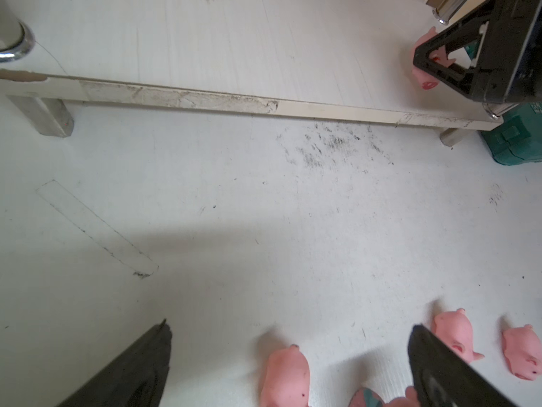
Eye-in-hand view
horizontal and vertical gripper correction for the piglet seen at x=284, y=396 - Left: 3 millimeters, down: 77 millimeters
horizontal and vertical gripper correction for the peach-pink toy seen at x=523, y=351 - Right: 238 millimeters, down: 149 millimeters
